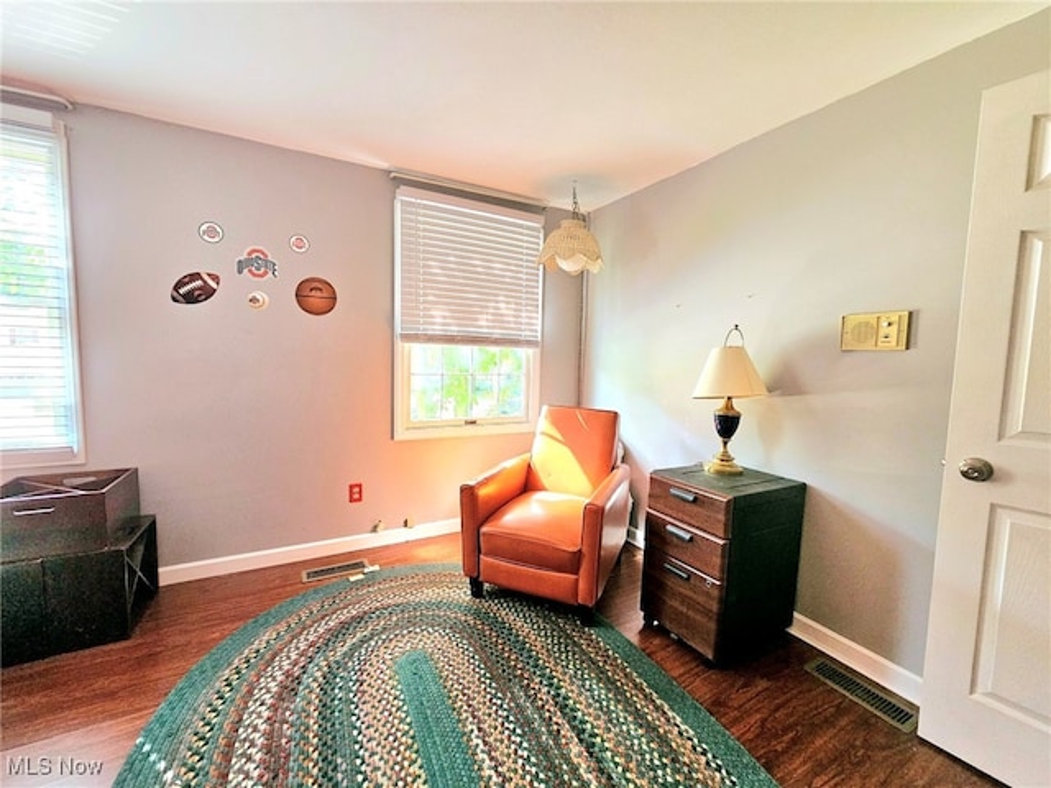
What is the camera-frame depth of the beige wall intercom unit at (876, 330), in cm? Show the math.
Opposite edges: (840, 331), (910, 330)
True span across the view ≈ 27.8 cm
Apparent span = sqrt((910 - 840)^2 + (331 - 330)^2) = 70 px
Focal length ≈ 430 px
Distance = focal length * true span / apparent span = 430 * 27.8 / 70 = 170.8 cm
